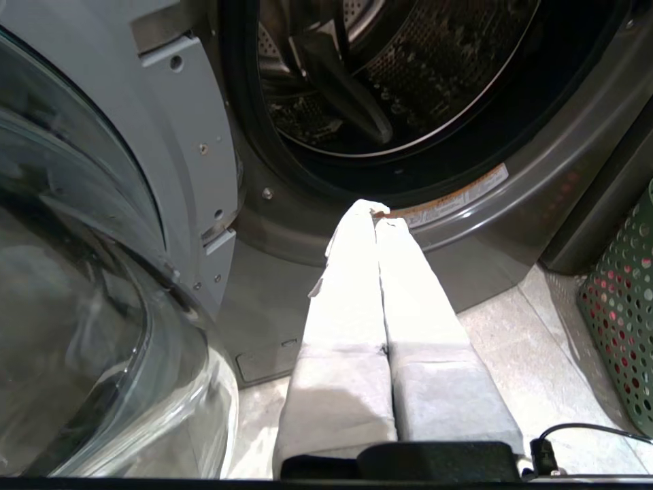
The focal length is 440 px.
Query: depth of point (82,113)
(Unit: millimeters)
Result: ~234 millimeters
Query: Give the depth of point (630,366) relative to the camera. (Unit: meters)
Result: ~0.73 meters
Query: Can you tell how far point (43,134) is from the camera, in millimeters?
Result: ~229 millimeters
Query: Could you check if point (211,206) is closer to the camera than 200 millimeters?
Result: No
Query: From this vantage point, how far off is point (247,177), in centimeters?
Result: ~46 centimeters
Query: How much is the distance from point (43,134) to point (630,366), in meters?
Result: ~0.86 meters
